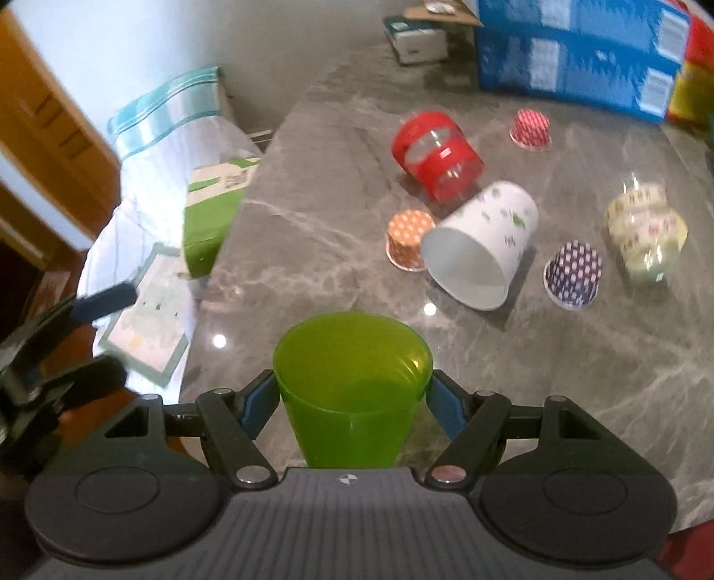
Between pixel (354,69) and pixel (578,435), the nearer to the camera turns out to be pixel (578,435).
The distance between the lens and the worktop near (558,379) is 7.7 in.
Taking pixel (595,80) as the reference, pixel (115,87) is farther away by 15.1 in.
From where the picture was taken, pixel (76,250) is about 69.3 in away.
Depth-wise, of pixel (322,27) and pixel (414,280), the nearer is pixel (414,280).
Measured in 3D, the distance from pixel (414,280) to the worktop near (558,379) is 5.3 in.
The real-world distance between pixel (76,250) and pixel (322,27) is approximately 89.8 in.
